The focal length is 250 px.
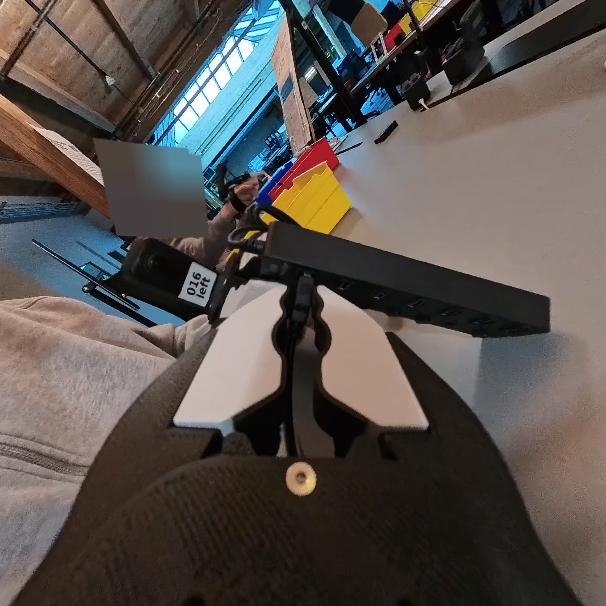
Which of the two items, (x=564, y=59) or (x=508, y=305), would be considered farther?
(x=564, y=59)

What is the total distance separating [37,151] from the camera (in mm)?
1428

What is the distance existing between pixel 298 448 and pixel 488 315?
7.94 inches

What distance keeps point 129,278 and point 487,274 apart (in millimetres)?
305

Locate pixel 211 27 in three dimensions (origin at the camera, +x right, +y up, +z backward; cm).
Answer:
(-171.0, 513.6, -474.2)

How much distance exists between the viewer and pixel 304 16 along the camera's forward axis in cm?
472.9

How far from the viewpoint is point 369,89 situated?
8.836 ft

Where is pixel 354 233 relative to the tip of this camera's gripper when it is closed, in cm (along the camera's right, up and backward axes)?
(9.3, 11.9, -31.3)

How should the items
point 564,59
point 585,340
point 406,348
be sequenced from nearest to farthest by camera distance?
point 406,348, point 585,340, point 564,59

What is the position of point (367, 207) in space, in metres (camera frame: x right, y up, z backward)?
(0.124, 0.183, -0.488)

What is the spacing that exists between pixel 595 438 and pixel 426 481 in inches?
5.49

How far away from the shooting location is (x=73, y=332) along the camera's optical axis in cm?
28.6

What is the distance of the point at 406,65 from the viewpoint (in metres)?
2.27

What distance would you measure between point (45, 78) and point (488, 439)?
208.43 inches

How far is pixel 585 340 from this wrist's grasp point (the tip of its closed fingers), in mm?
166

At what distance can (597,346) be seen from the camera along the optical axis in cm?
14.2

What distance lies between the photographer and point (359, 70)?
4.02 meters

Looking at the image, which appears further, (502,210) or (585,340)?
(502,210)

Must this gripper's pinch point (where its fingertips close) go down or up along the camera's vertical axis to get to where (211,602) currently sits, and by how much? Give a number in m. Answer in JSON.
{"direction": "down", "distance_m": 0.050}

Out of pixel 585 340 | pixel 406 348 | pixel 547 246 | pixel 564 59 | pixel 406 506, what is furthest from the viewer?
pixel 564 59

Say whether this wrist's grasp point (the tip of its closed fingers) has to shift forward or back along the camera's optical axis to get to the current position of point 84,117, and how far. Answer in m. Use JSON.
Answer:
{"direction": "forward", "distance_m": 3.601}

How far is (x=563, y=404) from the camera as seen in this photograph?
0.14 m

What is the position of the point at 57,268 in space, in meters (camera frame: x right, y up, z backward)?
(-3.486, 0.491, -3.611)

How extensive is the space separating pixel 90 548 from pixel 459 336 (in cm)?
22.6

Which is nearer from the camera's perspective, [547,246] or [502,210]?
[547,246]

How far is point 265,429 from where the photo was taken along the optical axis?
0.239 feet

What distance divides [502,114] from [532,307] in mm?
360
